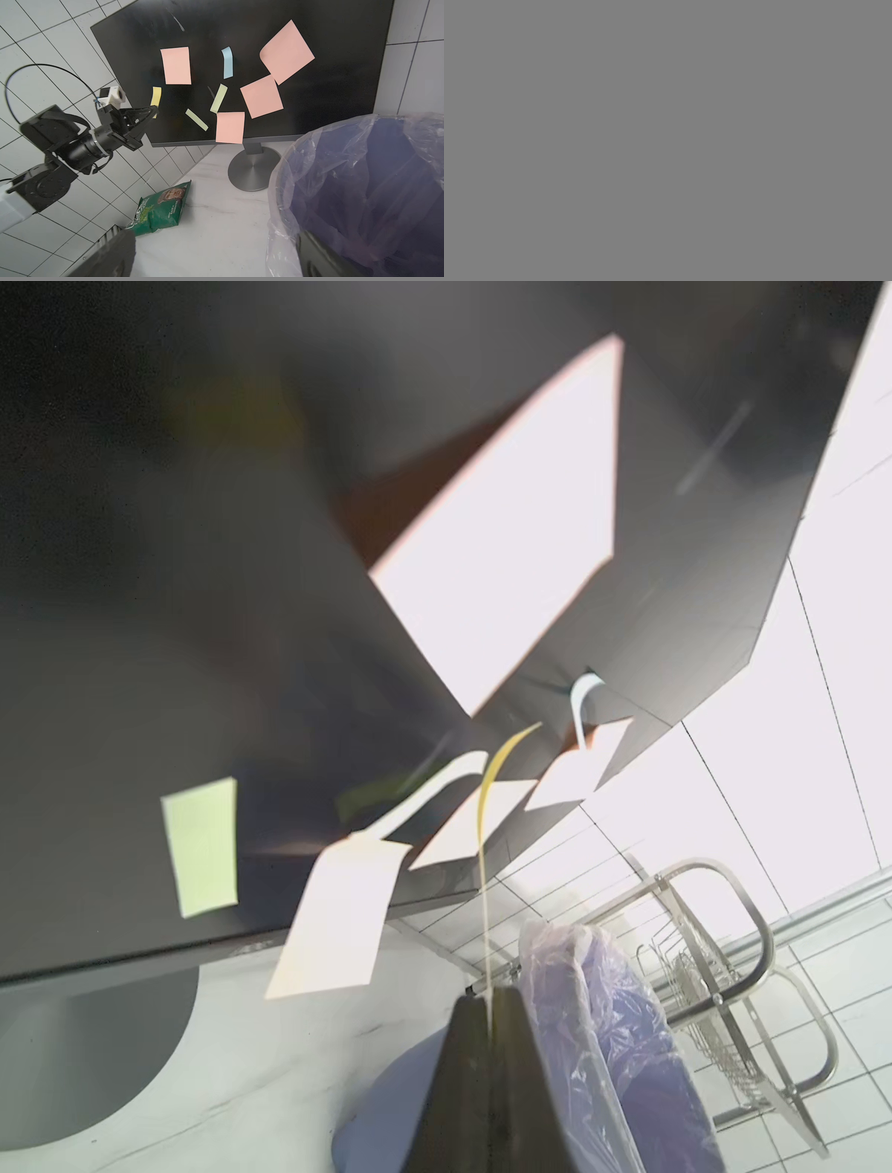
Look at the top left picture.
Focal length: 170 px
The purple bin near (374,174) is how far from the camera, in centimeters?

29.5 cm

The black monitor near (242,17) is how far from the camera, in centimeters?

32.5 cm

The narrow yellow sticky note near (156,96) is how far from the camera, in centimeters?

50.3 cm

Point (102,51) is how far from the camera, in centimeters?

48.9 cm

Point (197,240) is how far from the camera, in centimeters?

50.6 cm

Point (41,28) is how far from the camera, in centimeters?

43.1 cm

